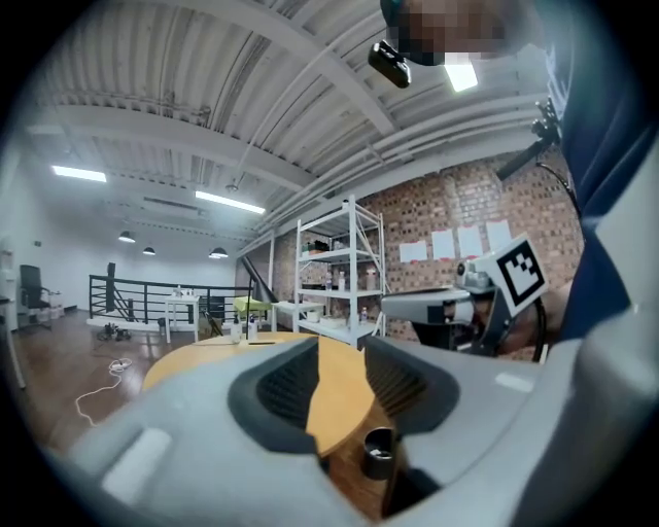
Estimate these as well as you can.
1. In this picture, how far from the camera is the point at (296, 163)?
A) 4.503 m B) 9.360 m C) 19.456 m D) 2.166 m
D)
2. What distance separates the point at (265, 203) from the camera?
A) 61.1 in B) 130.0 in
B)
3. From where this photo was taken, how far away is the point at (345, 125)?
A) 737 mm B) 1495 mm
B)
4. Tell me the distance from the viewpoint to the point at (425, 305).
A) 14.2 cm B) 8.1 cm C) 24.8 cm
A)
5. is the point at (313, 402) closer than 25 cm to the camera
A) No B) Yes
A)
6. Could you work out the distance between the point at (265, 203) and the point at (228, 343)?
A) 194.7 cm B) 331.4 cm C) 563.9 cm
B)
